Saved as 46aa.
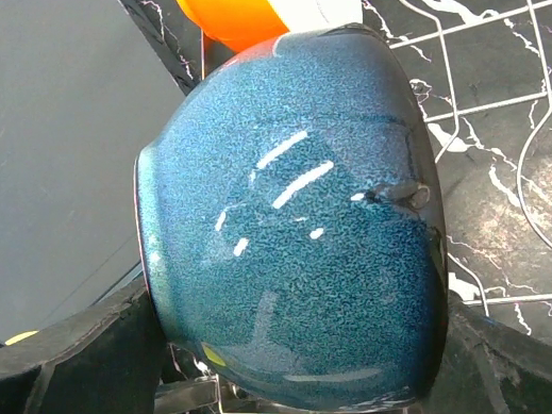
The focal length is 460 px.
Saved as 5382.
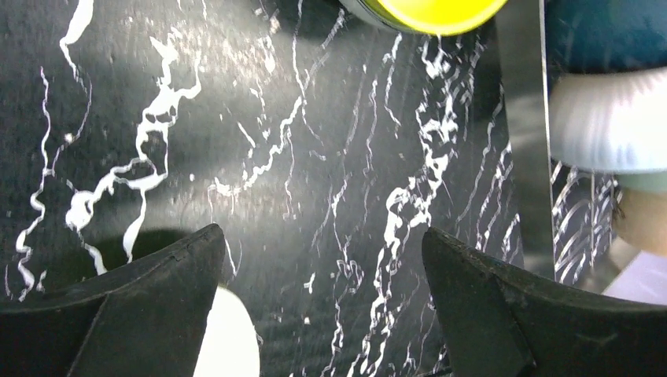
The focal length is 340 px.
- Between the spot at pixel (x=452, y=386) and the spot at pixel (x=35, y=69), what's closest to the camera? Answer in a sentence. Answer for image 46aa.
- That would be the spot at pixel (x=452, y=386).
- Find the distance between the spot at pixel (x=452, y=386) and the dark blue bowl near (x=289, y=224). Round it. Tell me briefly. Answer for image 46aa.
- 5 cm or so.
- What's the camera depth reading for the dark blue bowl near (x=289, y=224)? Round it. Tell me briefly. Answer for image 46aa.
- Looks like 9 cm.
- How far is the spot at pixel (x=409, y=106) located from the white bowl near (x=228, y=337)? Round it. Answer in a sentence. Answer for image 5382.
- It's about 20 cm.
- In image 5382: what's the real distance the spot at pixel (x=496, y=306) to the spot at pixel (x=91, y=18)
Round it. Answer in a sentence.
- It's about 20 cm.
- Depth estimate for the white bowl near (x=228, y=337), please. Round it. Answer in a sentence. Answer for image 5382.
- I'd estimate 19 cm.
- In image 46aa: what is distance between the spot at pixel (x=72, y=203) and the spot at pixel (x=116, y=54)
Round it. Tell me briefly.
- Roughly 10 cm.
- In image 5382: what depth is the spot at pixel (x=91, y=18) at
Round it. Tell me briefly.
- Somewhere near 16 cm.
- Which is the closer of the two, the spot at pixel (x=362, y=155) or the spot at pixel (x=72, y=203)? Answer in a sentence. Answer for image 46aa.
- The spot at pixel (x=362, y=155) is closer.
